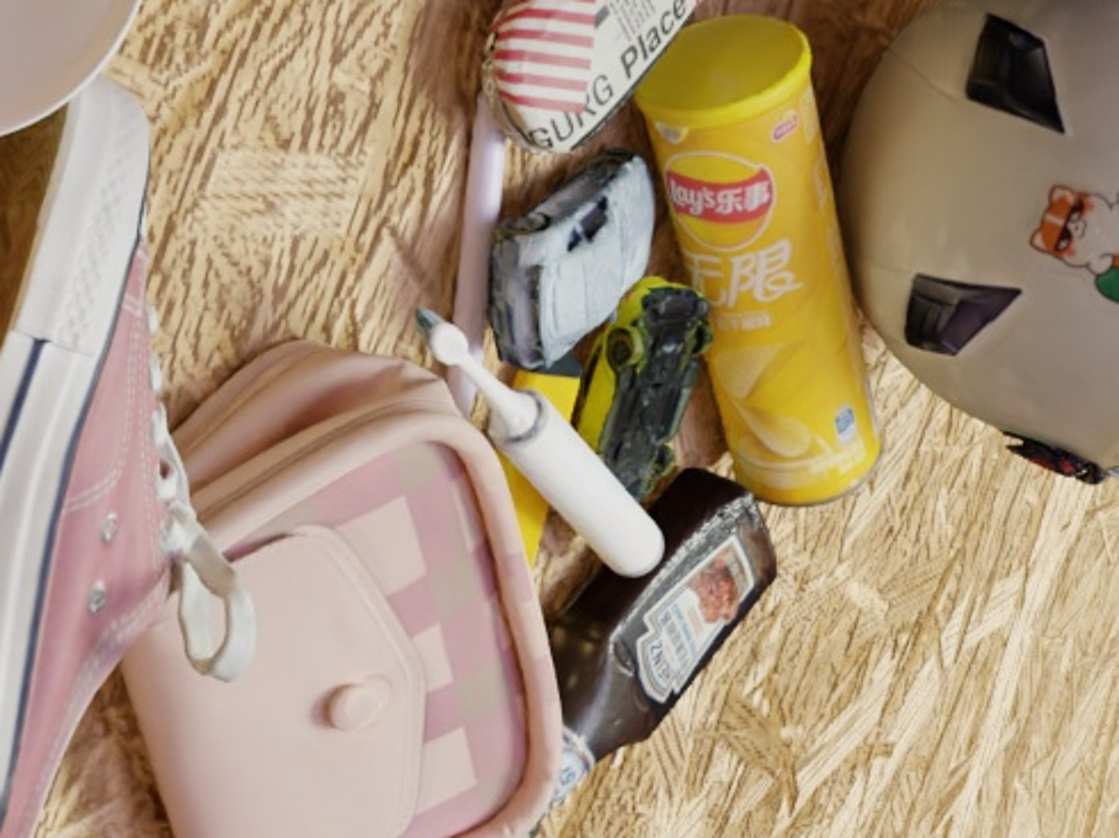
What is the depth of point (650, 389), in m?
0.85
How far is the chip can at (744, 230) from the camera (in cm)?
88.3
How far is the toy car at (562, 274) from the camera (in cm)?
80.7
